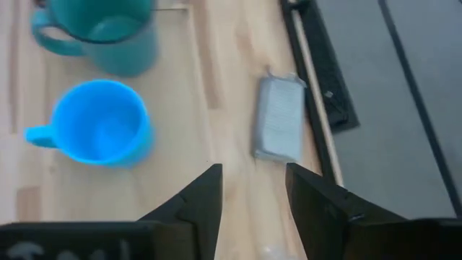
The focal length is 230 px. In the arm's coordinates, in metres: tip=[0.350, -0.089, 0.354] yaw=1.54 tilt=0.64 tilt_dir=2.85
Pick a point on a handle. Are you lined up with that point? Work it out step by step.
Handle: pixel (39, 133)
Where the gripper would land, going straight down: (202, 186)
Gap right in the picture ~ -0.171 m
Gap up in the picture ~ 0.044 m
Picture right, in the arm's axes = (cos(yaw), sin(yaw)) = (cos(1.54), sin(1.54)) = (0.031, 1.000)
Picture up, in the arm's axes = (-sin(yaw), cos(yaw)) = (-1.000, 0.031)
Move = gap right * picture right + gap up * picture up = -0.171 * (0.031, 1.000) + 0.044 * (-1.000, 0.031) = (-0.049, -0.170) m
New position = tip + move = (0.350, -0.089) + (-0.049, -0.170) = (0.301, -0.259) m
Distance to move = sqrt((-0.049)**2 + (-0.170)**2) = 0.177 m
Lined up (within 0.02 m)? 0.177 >= 0.02, so no
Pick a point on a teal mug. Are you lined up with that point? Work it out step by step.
Teal mug: pixel (123, 54)
Where the gripper would land, going straight down: (202, 186)
Gap right in the picture ~ -0.114 m
Gap up in the picture ~ 0.153 m
Picture right, in the arm's axes = (cos(yaw), sin(yaw)) = (cos(1.54), sin(1.54)) = (0.031, 1.000)
Picture up, in the arm's axes = (-sin(yaw), cos(yaw)) = (-1.000, 0.031)
Move = gap right * picture right + gap up * picture up = -0.114 * (0.031, 1.000) + 0.153 * (-1.000, 0.031) = (-0.157, -0.109) m
New position = tip + move = (0.350, -0.089) + (-0.157, -0.109) = (0.193, -0.198) m
Distance to move = sqrt((-0.157)**2 + (-0.109)**2) = 0.191 m
Lined up (within 0.02 m)? 0.191 >= 0.02, so no
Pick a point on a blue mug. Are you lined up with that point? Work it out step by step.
Blue mug: pixel (95, 112)
Where the gripper would land, going straight down: (202, 186)
Gap right in the picture ~ -0.134 m
Gap up in the picture ~ 0.076 m
Picture right, in the arm's axes = (cos(yaw), sin(yaw)) = (cos(1.54), sin(1.54)) = (0.031, 1.000)
Picture up, in the arm's axes = (-sin(yaw), cos(yaw)) = (-1.000, 0.031)
Move = gap right * picture right + gap up * picture up = -0.134 * (0.031, 1.000) + 0.076 * (-1.000, 0.031) = (-0.080, -0.132) m
New position = tip + move = (0.350, -0.089) + (-0.080, -0.132) = (0.270, -0.221) m
Distance to move = sqrt((-0.080)**2 + (-0.132)**2) = 0.154 m
Lined up (within 0.02 m)? 0.154 >= 0.02, so no
